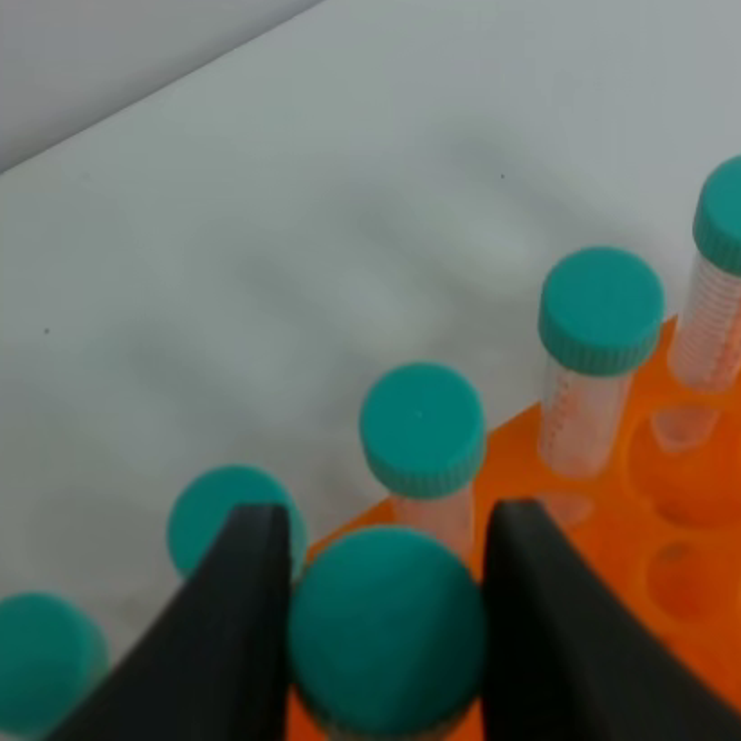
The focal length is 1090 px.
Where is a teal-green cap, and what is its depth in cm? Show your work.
Position in the image: (388, 619)
Opposite edges: (287, 632), (485, 632)
Apparent span = 485 - 287 = 198 px
Physical span ≈ 1.9 cm
Depth = focal length × physical span / apparent span = 1090 × 1.9 / 198 = 10.5 cm
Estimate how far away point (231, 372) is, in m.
0.315
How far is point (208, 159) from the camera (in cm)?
35.7
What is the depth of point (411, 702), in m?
0.102
